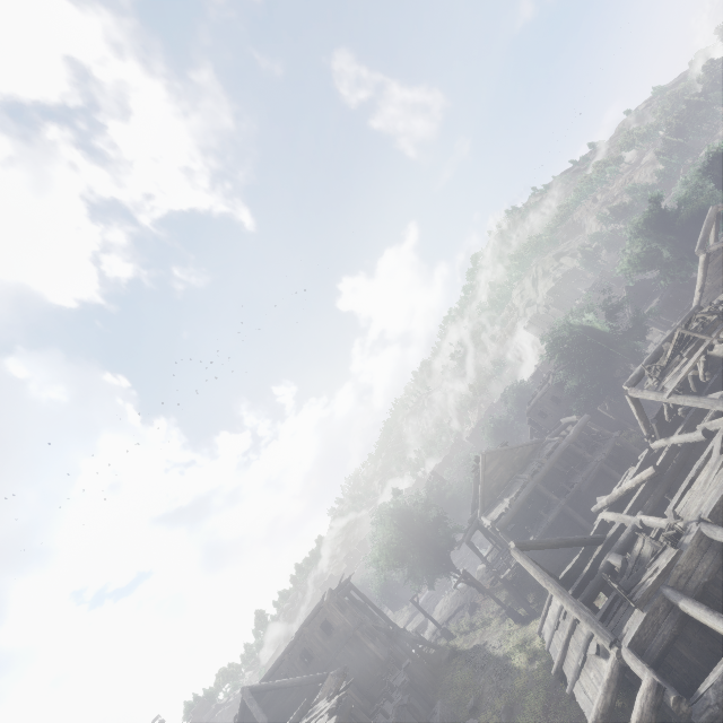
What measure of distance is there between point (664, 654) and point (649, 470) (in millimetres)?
8740

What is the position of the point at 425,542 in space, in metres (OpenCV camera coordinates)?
(6.72, 19.09, 38.06)

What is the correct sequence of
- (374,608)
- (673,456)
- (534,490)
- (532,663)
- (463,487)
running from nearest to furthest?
(673,456), (532,663), (534,490), (374,608), (463,487)

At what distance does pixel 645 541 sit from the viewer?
43.6 ft

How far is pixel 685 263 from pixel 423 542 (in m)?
40.7

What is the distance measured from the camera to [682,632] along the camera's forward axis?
1051cm

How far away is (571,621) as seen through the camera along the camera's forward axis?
583 inches

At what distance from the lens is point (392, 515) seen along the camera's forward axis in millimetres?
40000

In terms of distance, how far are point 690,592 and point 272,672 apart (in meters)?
26.9

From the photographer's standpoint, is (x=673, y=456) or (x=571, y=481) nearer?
(x=673, y=456)

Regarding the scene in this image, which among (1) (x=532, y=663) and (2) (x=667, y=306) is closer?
(1) (x=532, y=663)

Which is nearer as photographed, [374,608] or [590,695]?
[590,695]

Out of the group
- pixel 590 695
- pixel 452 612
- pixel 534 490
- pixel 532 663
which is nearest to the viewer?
pixel 590 695

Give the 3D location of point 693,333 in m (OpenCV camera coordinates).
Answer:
(13.64, -1.14, 14.87)

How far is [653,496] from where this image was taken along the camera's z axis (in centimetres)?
1688

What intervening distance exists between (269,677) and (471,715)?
14105 mm

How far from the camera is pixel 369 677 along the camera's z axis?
80.8 ft

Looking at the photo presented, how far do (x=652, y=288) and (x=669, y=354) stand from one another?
3994 cm

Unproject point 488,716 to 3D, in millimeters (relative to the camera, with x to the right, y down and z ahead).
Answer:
(6619, 18505, 18828)

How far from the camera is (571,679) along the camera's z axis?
42.3 ft

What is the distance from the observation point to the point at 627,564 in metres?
13.2

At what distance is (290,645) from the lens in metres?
26.1

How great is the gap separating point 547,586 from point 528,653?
10.9 metres
